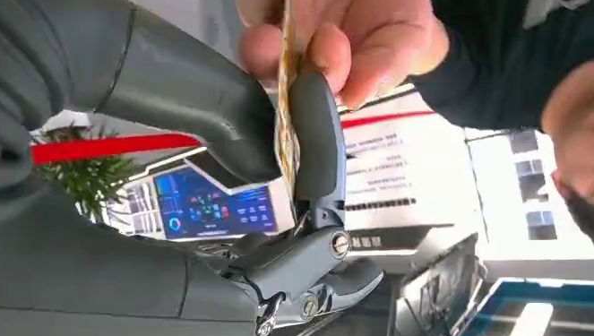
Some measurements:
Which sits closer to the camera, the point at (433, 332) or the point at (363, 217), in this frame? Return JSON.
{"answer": "point at (433, 332)"}
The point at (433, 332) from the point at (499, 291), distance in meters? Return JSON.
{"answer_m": 1.05}
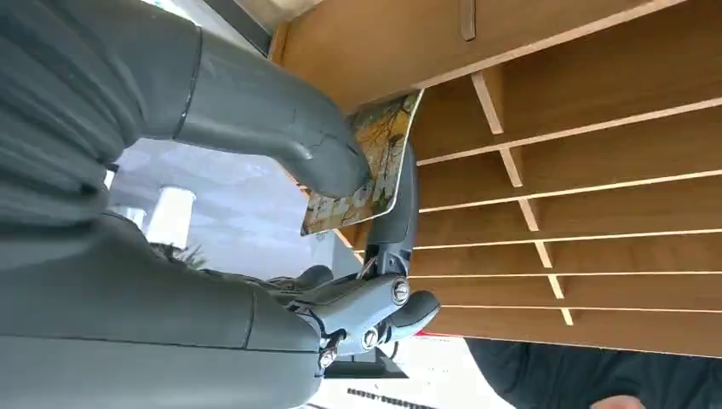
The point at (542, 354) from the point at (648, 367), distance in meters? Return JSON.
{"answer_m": 0.20}
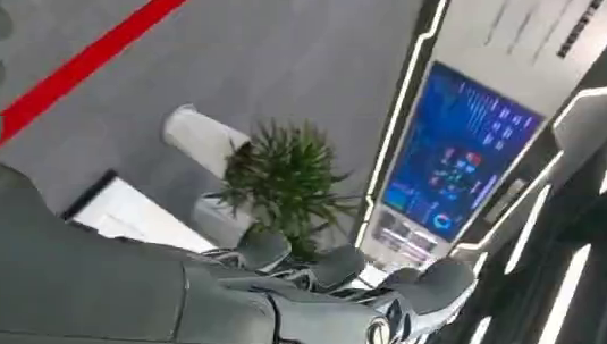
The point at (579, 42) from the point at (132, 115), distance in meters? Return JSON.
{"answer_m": 4.92}
